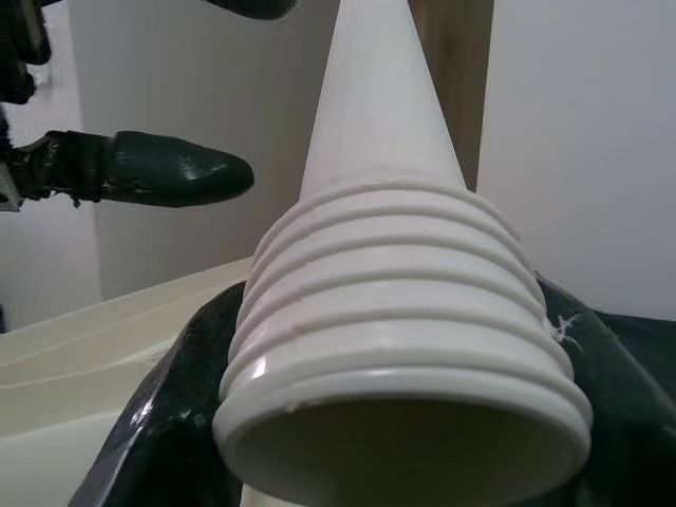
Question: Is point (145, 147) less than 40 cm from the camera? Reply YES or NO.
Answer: YES

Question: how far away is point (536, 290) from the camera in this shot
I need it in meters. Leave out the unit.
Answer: 0.062

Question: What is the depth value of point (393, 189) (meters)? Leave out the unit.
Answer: 0.061

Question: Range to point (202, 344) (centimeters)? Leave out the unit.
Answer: 6.5

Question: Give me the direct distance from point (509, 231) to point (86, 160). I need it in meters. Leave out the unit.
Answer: 0.132

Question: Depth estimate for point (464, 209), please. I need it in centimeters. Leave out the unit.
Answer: 6.1

